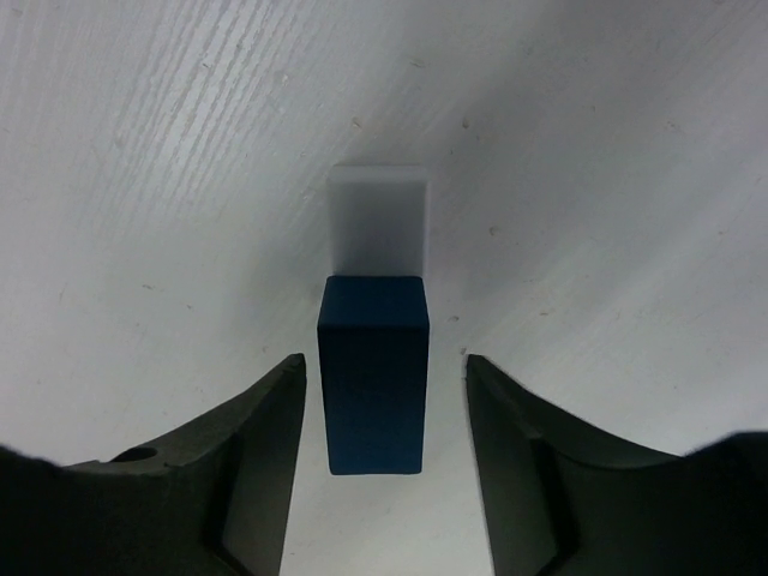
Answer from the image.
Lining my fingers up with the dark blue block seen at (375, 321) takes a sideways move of 0.4 cm to the left.
